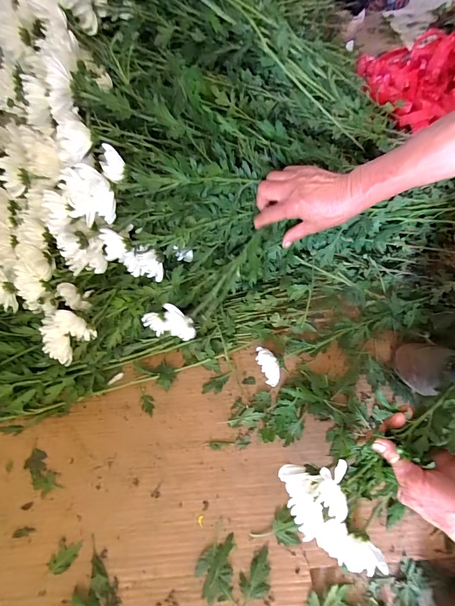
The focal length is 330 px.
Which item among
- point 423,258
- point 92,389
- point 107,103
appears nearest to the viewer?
point 107,103

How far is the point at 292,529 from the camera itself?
0.39 m

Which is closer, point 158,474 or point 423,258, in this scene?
point 158,474

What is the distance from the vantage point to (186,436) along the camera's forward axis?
47.8 centimetres

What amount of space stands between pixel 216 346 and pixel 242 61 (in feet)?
1.70

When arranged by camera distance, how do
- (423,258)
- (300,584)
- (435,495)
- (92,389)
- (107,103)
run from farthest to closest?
(423,258), (92,389), (107,103), (300,584), (435,495)

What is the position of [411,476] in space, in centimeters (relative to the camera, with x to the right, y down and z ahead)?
(18.5, 17.6, 30.9)

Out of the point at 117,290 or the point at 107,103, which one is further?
the point at 117,290

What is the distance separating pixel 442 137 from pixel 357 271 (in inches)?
10.59

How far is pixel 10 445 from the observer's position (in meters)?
0.49

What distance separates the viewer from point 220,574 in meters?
0.37

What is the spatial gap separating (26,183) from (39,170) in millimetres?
26

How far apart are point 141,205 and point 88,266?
0.466 feet

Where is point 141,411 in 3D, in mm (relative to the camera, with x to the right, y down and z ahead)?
(-132, 171, 504)

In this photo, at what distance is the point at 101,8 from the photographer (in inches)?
20.08

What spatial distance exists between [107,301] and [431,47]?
113.9cm

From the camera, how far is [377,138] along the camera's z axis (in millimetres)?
650

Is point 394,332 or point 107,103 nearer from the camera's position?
point 107,103

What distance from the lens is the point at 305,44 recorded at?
0.68 metres

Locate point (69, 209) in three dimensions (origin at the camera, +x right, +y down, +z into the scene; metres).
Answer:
(-0.188, -0.109, 0.414)

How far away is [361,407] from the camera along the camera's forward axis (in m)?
0.48

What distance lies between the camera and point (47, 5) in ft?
1.49

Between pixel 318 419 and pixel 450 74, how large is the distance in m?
1.08
